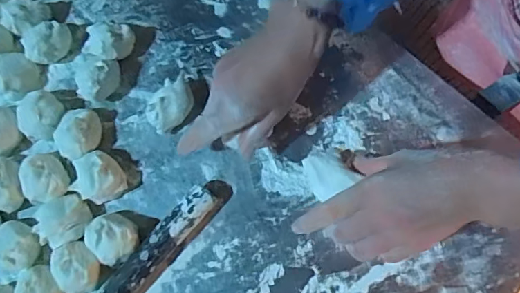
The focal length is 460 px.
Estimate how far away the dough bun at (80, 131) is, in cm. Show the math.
Edges: (77, 109), (77, 158)
Real span ≈ 5.1 cm
Span in pixels = 158 - 109 = 49 px
Distance from the camera = focal length · real span / span in pixels = 460 · 5.1 / 49 = 47.9 cm
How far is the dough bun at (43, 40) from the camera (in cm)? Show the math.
Edges: (20, 40), (72, 40)
Real span ≈ 5.7 cm
Span in pixels = 72 - 20 = 52 px
Distance from the camera = focal length · real span / span in pixels = 460 · 5.7 / 52 = 50.4 cm
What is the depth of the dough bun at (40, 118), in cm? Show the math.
Edges: (40, 89), (40, 139)
Real span ≈ 5.2 cm
Span in pixels = 139 - 89 = 50 px
Distance from the camera = focal length · real span / span in pixels = 460 · 5.2 / 50 = 47.8 cm
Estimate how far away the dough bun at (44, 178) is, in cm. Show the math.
Edges: (19, 178), (70, 178)
Real span ≈ 5.2 cm
Span in pixels = 70 - 19 = 51 px
Distance from the camera = focal length · real span / span in pixels = 460 · 5.2 / 51 = 46.9 cm
